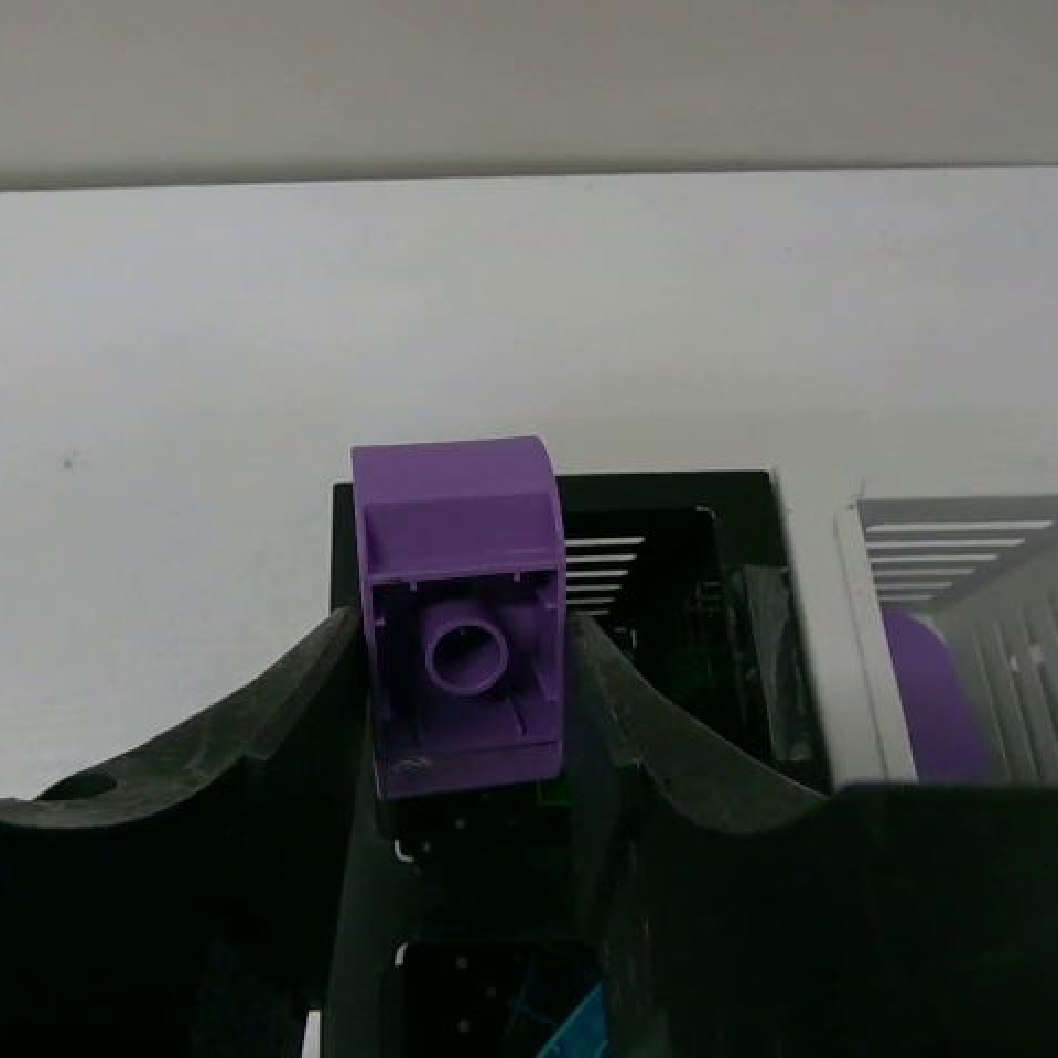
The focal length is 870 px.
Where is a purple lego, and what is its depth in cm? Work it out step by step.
Location: (461, 545)
Edges: (453, 443), (477, 784)
Size in the image = sqrt((477 - 453)^2 + (784 - 443)^2) = 342 px
Physical size ≈ 5.8 cm
Distance = focal length * physical size / size in the image = 870 * 5.8 / 342 = 14.8 cm
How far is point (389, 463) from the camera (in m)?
0.142
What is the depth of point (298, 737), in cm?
9.5
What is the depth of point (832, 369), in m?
0.375
